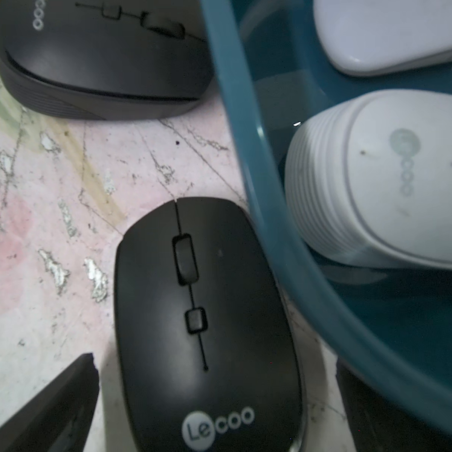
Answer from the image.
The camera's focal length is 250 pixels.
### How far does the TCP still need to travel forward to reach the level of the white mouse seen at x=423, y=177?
0.012 metres

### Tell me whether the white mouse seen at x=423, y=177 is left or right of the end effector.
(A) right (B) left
A

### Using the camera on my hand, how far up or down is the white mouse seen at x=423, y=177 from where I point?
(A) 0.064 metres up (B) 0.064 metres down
A

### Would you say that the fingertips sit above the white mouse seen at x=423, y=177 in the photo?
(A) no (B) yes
A

